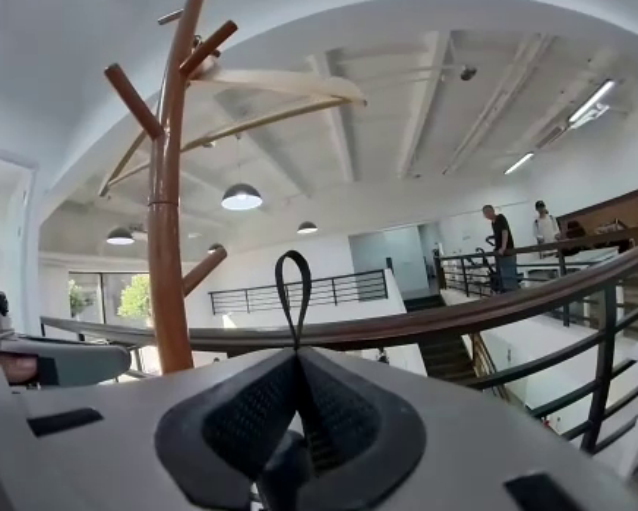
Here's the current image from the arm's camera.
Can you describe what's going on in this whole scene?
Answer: The view is from an upper level of a bright white building with exposed ceiling beams, dome-shaped hanging lamps and dark railings around a stairwell. A brown wooden coat stand with a light-coloured hanger on it is in front, and a couple of people are standing across the way on the right. Dark gripper fingers with a black loop between their tips show at the bottom.
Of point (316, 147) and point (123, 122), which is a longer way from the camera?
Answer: point (316, 147)
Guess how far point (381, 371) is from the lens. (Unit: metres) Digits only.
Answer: 0.08
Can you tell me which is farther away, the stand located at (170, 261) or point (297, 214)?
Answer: point (297, 214)
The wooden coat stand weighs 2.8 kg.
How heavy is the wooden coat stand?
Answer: The wooden coat stand weighs 2.8 kg.
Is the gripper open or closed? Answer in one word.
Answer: Closed
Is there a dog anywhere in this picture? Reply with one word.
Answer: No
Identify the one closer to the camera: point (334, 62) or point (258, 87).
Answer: point (258, 87)
